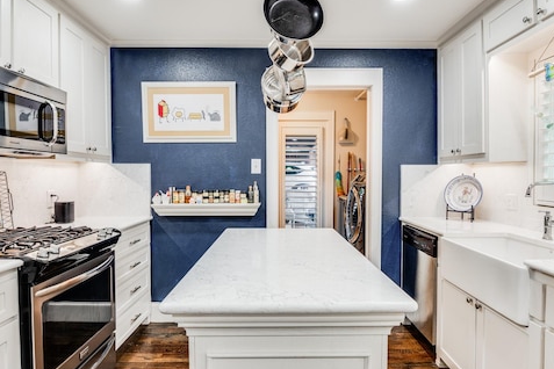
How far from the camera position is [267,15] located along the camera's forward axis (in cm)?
127

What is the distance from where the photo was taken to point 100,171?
3107 millimetres

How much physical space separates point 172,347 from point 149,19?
8.14 feet

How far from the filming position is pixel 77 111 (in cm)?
254

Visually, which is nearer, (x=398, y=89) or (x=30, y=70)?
(x=30, y=70)

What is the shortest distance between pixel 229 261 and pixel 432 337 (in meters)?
1.83

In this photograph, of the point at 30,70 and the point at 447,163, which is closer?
the point at 30,70

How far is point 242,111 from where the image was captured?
122 inches

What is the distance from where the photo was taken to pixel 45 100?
2.08 metres

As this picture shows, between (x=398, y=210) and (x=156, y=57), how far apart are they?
256 centimetres

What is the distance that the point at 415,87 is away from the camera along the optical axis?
10.1 feet

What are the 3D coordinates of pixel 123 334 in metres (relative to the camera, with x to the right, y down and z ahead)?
(-1.12, 1.10, 2.54)

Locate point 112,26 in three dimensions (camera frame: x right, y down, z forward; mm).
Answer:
(-1279, -1230, 2687)

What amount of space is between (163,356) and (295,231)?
136 cm

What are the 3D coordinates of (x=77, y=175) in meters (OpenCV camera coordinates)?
(-1.76, -0.08, 3.07)

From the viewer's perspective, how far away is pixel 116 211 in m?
3.11

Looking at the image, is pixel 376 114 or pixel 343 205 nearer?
pixel 376 114

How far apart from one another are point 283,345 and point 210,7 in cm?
222

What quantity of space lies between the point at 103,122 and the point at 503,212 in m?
3.28

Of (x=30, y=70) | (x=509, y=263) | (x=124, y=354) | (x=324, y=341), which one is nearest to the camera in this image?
(x=324, y=341)

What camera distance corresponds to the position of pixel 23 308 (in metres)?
1.51

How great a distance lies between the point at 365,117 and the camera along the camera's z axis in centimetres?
490

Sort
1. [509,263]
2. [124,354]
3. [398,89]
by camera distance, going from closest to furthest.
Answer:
[509,263] → [124,354] → [398,89]
